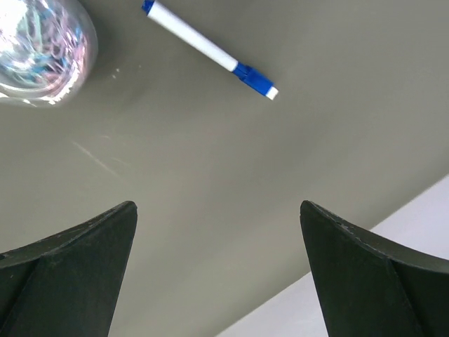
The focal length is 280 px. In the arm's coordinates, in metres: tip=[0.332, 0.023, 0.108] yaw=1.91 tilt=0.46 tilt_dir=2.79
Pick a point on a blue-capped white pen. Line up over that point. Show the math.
Blue-capped white pen: at (156, 12)
Spot straight below the gripper: (183, 139)
Error right in the image: about -0.014 m
Error up in the image: about 0.092 m
Image right, in the arm's axes = (cos(yaw), sin(yaw)) = (cos(1.91), sin(1.91)) = (-0.333, 0.943)
Image up, in the arm's axes = (-sin(yaw), cos(yaw)) = (-0.943, -0.333)
Move = error right * image right + error up * image up = -0.014 * (-0.333, 0.943) + 0.092 * (-0.943, -0.333) = (-0.082, -0.044) m
New position = tip + move = (0.332, 0.023) + (-0.082, -0.044) = (0.250, -0.021) m
Length of the move = sqrt((-0.082)^2 + (-0.044)^2) = 0.093 m
Lined up before the move (within 0.02 m)? 0.093 >= 0.02, so no
